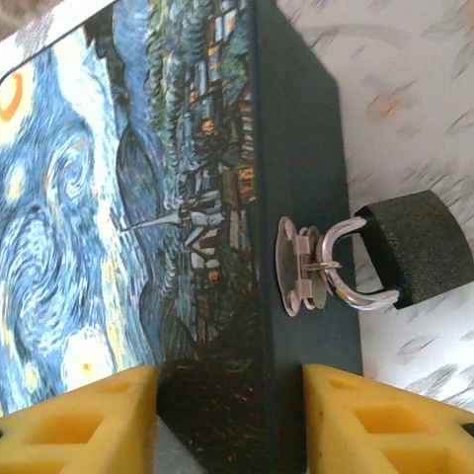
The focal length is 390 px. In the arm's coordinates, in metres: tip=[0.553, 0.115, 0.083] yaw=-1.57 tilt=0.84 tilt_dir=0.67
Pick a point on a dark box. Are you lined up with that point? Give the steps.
Dark box: pixel (134, 197)
Going straight down, the gripper lands at: (229, 383)
Gap right in the picture ≈ -0.022 m
Gap up in the picture ≈ 0.048 m
Picture right, in the arm's axes = (cos(yaw), sin(yaw)) = (cos(-1.57), sin(-1.57)) = (0.001, -1.000)
Picture up, in the arm's axes = (-sin(yaw), cos(yaw)) = (1.000, 0.001)
Move = gap right * picture right + gap up * picture up = -0.022 * (0.001, -1.000) + 0.048 * (1.000, 0.001) = (0.048, 0.022) m
New position = tip + move = (0.553, 0.115) + (0.048, 0.022) = (0.601, 0.137) m
Distance to move = sqrt(0.048^2 + 0.022^2) = 0.053 m
Lined up (within 0.02 m)? 0.053 >= 0.02, so no
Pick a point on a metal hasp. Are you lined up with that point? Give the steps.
Metal hasp: pixel (296, 268)
Going straight down, the gripper lands at: (229, 383)
Gap right in the picture ≈ 0.017 m
Gap up in the picture ≈ 0.027 m
Picture right, in the arm's axes = (cos(yaw), sin(yaw)) = (cos(-1.57), sin(-1.57)) = (0.001, -1.000)
Picture up, in the arm's axes = (-sin(yaw), cos(yaw)) = (1.000, 0.001)
Move = gap right * picture right + gap up * picture up = 0.017 * (0.001, -1.000) + 0.027 * (1.000, 0.001) = (0.027, -0.017) m
New position = tip + move = (0.553, 0.115) + (0.027, -0.017) = (0.580, 0.098) m
Distance to move = sqrt(0.027^2 + (-0.017)^2) = 0.032 m
Lined up (within 0.02 m)? 0.032 >= 0.02, so no
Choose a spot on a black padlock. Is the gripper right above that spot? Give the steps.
Black padlock: pixel (420, 248)
Going straight down, the gripper lands at: (229, 383)
Gap right in the picture ≈ 0.040 m
Gap up in the picture ≈ 0.034 m
Picture right, in the arm's axes = (cos(yaw), sin(yaw)) = (cos(-1.57), sin(-1.57)) = (0.001, -1.000)
Picture up, in the arm's axes = (-sin(yaw), cos(yaw)) = (1.000, 0.001)
Move = gap right * picture right + gap up * picture up = 0.040 * (0.001, -1.000) + 0.034 * (1.000, 0.001) = (0.034, -0.040) m
New position = tip + move = (0.553, 0.115) + (0.034, -0.040) = (0.587, 0.075) m
Distance to move = sqrt(0.034^2 + (-0.040)^2) = 0.052 m
Lined up (within 0.02 m)? 0.052 >= 0.02, so no
